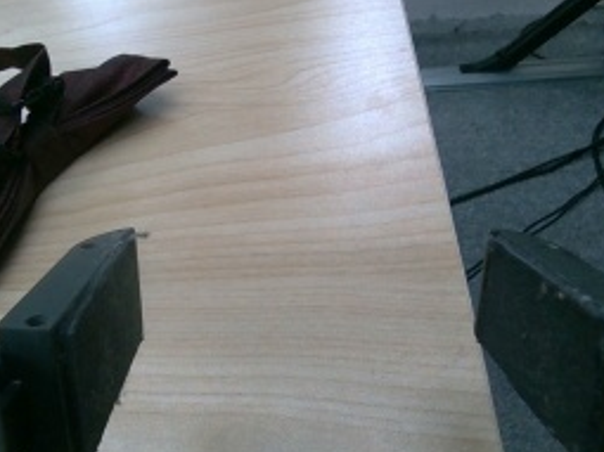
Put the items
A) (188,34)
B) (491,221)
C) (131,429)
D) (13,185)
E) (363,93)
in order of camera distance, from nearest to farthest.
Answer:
(131,429) < (13,185) < (363,93) < (188,34) < (491,221)

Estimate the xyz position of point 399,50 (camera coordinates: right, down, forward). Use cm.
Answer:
(4.1, -7.5, 22.4)

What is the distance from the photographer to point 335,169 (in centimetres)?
17.9

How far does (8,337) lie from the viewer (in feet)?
0.210

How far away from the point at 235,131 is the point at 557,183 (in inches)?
40.02

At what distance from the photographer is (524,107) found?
1218 mm

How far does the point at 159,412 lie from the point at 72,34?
22.4 centimetres

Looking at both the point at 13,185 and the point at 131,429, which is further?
the point at 13,185

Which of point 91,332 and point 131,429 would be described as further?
point 131,429

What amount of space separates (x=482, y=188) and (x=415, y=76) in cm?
91.6

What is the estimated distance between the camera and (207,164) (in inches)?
7.35

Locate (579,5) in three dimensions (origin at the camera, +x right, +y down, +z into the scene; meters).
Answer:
(0.603, -0.481, 1.167)

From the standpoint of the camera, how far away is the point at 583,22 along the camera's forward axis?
138.8 cm

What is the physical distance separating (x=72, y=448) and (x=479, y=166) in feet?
3.714

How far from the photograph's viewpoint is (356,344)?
0.134m

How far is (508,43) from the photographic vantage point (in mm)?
1396

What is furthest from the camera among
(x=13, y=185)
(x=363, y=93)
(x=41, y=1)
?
(x=41, y=1)

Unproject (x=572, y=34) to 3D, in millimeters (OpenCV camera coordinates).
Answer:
(685, -488, 1359)

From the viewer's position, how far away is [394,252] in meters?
0.153

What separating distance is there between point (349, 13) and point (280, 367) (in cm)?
18.6

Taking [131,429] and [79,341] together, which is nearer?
[79,341]

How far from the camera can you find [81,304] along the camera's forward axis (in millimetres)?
71

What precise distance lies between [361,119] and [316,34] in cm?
6.9
